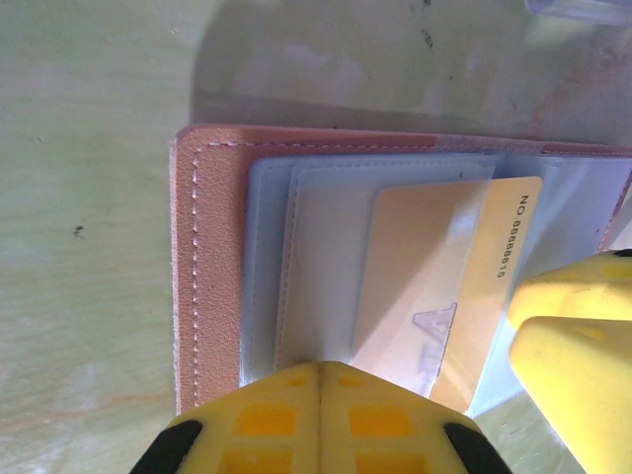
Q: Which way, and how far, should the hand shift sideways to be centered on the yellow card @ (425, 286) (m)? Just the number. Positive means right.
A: 0.027
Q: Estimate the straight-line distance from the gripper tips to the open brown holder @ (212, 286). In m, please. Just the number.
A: 0.034
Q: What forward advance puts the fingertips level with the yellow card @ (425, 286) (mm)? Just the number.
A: 14
